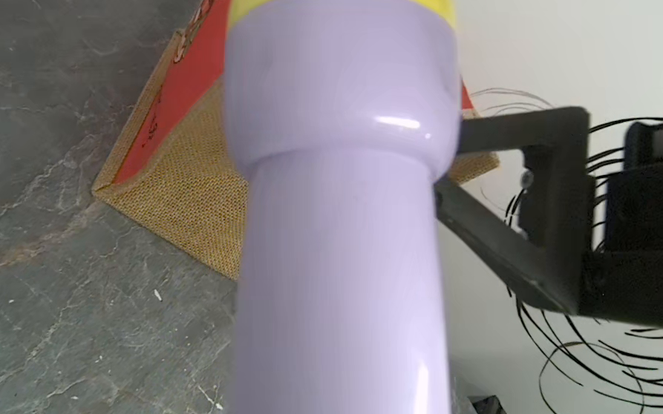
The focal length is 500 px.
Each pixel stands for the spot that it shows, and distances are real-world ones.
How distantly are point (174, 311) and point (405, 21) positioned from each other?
1.138 feet

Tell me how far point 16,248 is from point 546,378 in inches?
24.34

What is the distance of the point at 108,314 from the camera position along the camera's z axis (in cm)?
34.4

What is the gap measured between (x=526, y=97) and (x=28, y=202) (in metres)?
0.528

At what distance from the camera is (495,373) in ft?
2.268

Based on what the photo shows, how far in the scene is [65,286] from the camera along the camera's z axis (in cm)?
33.2

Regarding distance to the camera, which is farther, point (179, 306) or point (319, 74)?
point (179, 306)

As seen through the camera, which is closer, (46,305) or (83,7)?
(46,305)

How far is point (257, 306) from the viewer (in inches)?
2.95

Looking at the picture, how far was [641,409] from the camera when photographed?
616mm

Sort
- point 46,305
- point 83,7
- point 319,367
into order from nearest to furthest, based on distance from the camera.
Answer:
point 319,367, point 46,305, point 83,7

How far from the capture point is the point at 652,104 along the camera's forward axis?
54.1cm

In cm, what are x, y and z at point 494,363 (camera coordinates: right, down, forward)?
(22.2, 19.9, 68.9)

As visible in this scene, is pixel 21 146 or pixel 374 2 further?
pixel 21 146

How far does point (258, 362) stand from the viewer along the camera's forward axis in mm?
73

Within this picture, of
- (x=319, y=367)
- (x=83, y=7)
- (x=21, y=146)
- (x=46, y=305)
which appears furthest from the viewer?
(x=83, y=7)

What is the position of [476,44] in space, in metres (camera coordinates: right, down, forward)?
(0.182, -0.192, 0.615)

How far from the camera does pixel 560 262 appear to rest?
16.4cm

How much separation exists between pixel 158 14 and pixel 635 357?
0.675m

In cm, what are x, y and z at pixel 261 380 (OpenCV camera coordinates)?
(-1.0, 2.3, 7.2)

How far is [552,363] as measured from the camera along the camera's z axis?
65.4cm

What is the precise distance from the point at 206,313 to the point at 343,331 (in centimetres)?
35.5
